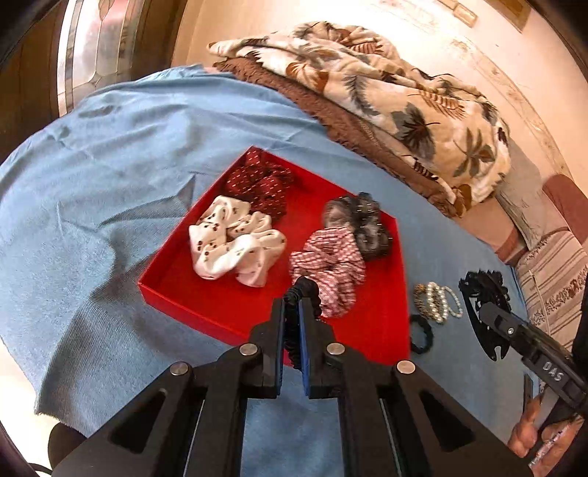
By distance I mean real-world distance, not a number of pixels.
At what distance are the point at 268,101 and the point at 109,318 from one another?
1.797 feet

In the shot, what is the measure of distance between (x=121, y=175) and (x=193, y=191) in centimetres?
10.3

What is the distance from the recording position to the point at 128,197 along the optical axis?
19.6 cm

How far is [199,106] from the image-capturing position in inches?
14.58

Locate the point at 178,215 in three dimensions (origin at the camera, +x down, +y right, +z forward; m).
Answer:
(-0.032, -0.119, 0.212)

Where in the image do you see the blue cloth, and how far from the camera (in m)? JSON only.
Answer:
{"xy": [110, 183], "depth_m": 0.195}

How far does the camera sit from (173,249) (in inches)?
6.65

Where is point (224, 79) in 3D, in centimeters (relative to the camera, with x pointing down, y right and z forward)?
(-41.8, -16.9, 43.2)

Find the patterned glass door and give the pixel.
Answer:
(91, 55)

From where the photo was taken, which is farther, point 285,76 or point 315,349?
point 285,76

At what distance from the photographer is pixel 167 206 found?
0.212 meters

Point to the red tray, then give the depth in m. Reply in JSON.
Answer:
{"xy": [205, 300], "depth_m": 0.171}

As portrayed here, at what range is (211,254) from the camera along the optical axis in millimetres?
165

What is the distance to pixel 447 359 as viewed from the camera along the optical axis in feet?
0.767

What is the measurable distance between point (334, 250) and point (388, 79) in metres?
0.531

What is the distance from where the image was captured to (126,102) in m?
0.301

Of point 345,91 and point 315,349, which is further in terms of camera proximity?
point 345,91

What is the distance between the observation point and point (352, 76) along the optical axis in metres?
0.419

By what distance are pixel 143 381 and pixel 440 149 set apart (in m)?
0.648
